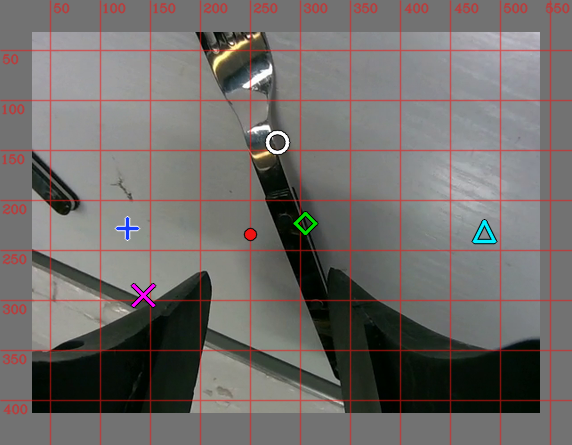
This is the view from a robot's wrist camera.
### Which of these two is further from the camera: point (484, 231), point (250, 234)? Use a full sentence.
When point (484, 231) and point (250, 234) are compared by camera distance, the farther is point (250, 234).

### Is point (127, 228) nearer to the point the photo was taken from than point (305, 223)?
Nope

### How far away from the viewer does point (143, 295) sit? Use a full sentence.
The depth of point (143, 295) is 20 centimetres.

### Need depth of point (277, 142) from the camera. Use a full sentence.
From the look of it, point (277, 142) is 14 centimetres from the camera.

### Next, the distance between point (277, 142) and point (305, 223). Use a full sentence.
The vector from point (277, 142) to point (305, 223) has a length of 4 centimetres.

